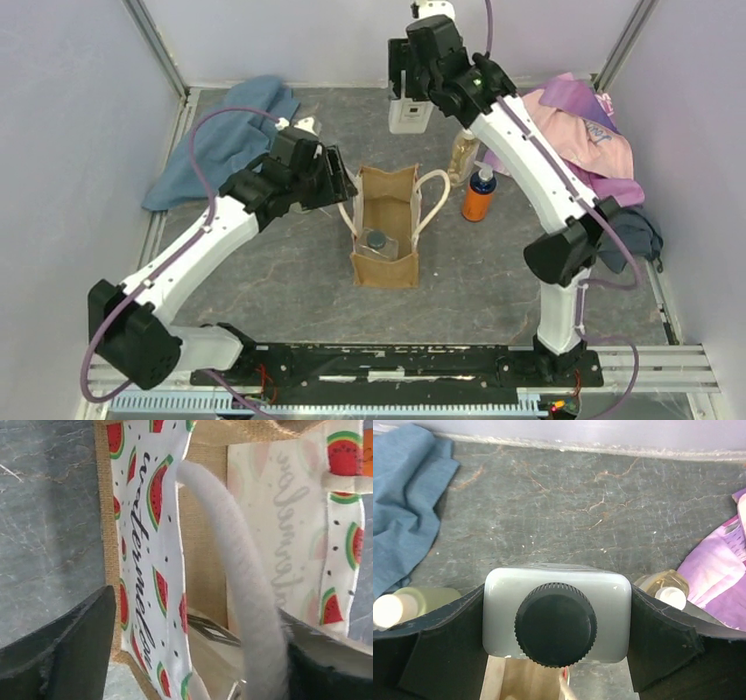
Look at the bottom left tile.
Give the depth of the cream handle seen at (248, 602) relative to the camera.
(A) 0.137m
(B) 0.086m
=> (B)
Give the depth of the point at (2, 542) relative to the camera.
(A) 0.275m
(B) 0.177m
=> (A)
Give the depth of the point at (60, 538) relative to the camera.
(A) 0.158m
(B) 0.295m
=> (B)
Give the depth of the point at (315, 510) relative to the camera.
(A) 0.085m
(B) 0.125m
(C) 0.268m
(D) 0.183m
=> (C)
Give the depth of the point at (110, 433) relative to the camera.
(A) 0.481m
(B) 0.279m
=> (B)
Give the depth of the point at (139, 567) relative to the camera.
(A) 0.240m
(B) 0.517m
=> (A)
